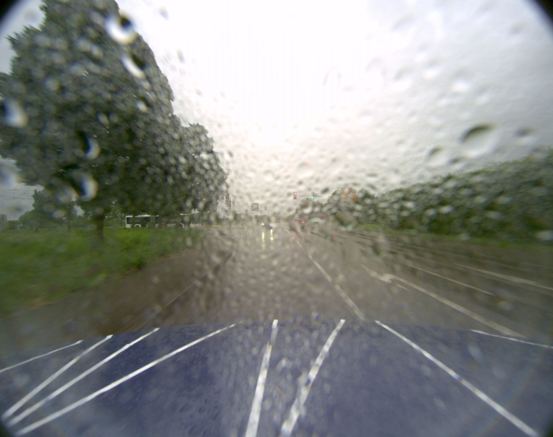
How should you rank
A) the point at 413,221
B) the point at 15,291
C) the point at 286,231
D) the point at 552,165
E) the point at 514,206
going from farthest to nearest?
1. the point at 286,231
2. the point at 413,221
3. the point at 514,206
4. the point at 552,165
5. the point at 15,291

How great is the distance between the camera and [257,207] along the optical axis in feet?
212

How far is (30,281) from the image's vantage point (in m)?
4.46

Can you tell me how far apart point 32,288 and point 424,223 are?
1890cm

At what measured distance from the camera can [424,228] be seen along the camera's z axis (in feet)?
48.4

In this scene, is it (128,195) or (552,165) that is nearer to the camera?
(128,195)

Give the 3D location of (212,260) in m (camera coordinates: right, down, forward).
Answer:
(-2.38, 1.56, 7.34)

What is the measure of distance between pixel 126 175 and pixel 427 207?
17.1 meters

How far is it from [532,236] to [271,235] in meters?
15.1

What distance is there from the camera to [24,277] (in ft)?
16.0

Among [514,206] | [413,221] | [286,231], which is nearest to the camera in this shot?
[514,206]

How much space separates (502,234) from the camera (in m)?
9.41

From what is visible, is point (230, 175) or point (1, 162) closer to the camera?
point (1, 162)

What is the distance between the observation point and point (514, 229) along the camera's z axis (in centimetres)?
897

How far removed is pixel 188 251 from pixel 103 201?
382 centimetres

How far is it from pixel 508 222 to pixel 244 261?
12.1 meters

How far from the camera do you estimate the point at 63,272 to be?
4.69 meters

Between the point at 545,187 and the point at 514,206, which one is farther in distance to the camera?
the point at 514,206

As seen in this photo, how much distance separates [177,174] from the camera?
7.12 meters

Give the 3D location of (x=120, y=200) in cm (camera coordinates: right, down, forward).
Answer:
(-465, -53, 587)

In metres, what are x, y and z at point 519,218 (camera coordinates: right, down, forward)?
(10.66, -0.01, 8.75)

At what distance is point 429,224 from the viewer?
46.9ft

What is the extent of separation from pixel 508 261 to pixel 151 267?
1475cm
